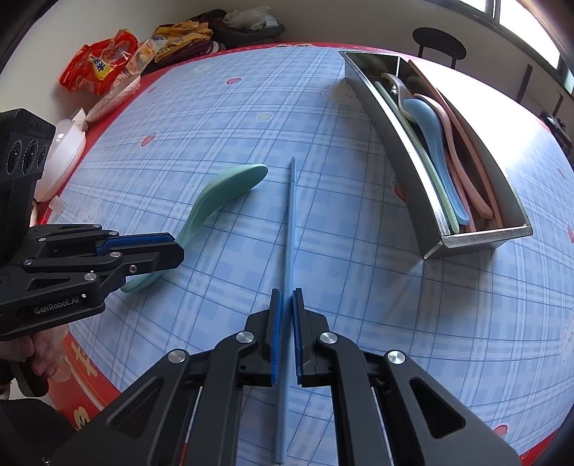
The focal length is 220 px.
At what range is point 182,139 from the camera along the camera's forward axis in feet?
0.73

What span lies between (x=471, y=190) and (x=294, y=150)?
15.7 cm

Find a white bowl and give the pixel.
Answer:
[61, 158]

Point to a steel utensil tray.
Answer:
(477, 240)

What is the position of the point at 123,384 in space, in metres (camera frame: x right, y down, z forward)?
(-0.133, 0.120, 0.113)

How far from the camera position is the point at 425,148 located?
158 mm

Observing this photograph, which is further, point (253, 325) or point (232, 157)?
point (232, 157)

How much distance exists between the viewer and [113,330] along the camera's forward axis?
13.5 cm

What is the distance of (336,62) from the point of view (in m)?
0.27

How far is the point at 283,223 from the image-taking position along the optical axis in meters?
0.15

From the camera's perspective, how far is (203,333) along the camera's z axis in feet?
0.42

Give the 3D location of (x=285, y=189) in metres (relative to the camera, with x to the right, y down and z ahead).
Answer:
(0.000, -0.038, 0.167)

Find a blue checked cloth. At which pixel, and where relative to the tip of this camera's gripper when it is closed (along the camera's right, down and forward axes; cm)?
(251, 108), offset (-4.1, -19.2, 9.9)

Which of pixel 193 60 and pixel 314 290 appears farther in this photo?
pixel 193 60

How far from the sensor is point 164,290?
0.14 m

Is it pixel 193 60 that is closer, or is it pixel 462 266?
pixel 462 266

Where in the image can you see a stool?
[440, 43]

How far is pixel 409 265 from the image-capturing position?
5.02 inches

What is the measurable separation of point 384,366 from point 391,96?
0.921ft

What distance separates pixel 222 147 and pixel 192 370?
0.646 ft

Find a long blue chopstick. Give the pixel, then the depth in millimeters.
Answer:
(290, 229), 149 millimeters

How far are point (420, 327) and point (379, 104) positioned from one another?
16.9cm
